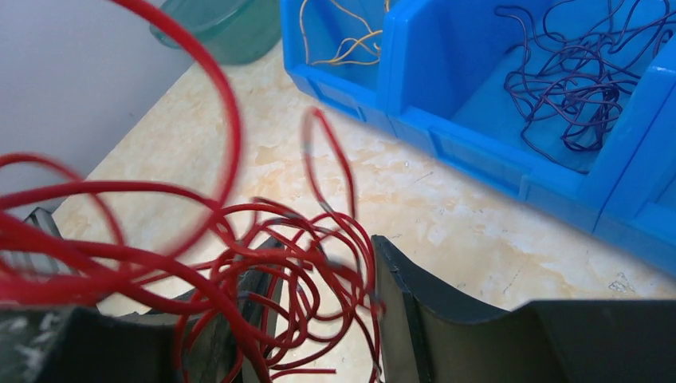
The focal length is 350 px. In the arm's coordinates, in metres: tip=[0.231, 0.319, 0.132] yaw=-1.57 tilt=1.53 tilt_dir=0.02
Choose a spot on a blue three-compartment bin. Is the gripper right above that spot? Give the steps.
Blue three-compartment bin: pixel (428, 95)
Where the gripper would land: (402, 321)
Error right in the picture ≈ 0.053 m
Error up in the picture ≈ 0.150 m
Picture right, in the arm's axes = (cos(yaw), sin(yaw)) = (cos(-1.57), sin(-1.57)) = (0.001, -1.000)
Picture up, in the arm's axes = (-sin(yaw), cos(yaw)) = (1.000, 0.001)
Move = error right · picture right + error up · picture up = 0.053 · (0.001, -1.000) + 0.150 · (1.000, 0.001) = (0.150, -0.053) m
Goal = tip + move = (0.231, 0.319) + (0.150, -0.053) = (0.381, 0.266) m
Length of the move = √(0.150² + (-0.053)²) = 0.159 m
Lined up (within 0.02 m)? 0.159 ≥ 0.02, so no
